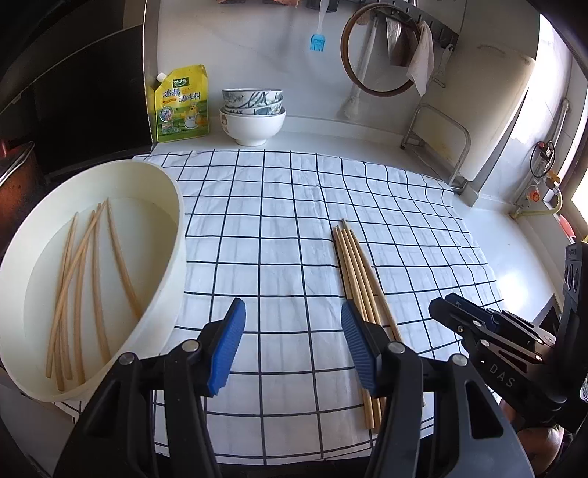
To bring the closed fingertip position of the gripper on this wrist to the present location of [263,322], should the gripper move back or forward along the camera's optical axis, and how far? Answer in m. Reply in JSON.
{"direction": "forward", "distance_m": 0.073}

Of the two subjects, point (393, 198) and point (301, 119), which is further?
point (301, 119)

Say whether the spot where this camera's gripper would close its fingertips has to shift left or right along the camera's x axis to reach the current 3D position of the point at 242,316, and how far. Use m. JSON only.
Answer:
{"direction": "left", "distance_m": 0.026}

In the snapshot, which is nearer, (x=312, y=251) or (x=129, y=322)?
(x=129, y=322)

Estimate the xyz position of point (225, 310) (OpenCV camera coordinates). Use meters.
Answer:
(-0.066, 0.062, 0.205)

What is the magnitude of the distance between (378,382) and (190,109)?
544 mm

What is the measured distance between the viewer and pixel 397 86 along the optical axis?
0.424 metres

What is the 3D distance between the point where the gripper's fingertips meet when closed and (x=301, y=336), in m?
0.085

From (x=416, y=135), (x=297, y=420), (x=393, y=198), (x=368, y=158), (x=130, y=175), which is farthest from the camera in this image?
(x=416, y=135)

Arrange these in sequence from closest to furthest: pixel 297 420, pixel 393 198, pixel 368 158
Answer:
pixel 297 420 < pixel 393 198 < pixel 368 158

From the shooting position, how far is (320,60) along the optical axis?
37.9 cm

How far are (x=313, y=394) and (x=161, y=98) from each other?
1.909 ft

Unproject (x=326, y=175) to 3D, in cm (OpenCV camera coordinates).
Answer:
(5.7, -12.4, 37.8)

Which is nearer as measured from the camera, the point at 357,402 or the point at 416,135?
the point at 357,402

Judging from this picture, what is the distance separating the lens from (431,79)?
0.365m

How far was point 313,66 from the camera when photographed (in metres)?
0.389

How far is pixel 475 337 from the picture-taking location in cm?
10.5

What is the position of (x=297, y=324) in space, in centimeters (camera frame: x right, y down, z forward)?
(0.4, 7.5, 20.7)

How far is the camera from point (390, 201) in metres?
0.369

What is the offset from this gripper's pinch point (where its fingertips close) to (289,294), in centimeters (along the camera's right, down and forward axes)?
(-0.4, 1.4, 9.6)

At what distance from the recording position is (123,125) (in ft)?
1.063

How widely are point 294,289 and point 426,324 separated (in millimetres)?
164

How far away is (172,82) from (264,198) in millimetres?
368

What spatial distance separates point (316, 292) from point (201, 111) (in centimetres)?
45.2

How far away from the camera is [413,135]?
0.543m

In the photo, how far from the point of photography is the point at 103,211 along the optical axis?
0.224 meters

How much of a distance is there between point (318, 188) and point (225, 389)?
0.308 metres
